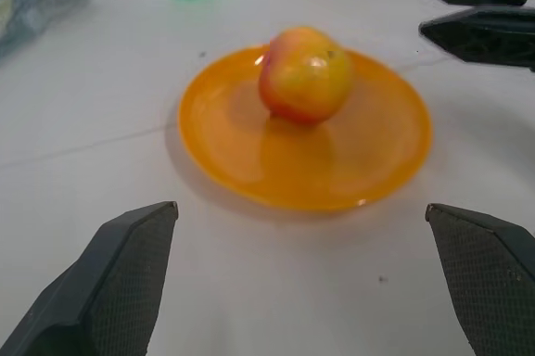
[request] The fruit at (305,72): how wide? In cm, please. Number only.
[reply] 7.0
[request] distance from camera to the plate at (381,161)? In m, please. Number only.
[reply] 0.274
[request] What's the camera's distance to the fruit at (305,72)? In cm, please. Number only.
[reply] 26.0
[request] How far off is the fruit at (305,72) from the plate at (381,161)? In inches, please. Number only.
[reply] 3.4
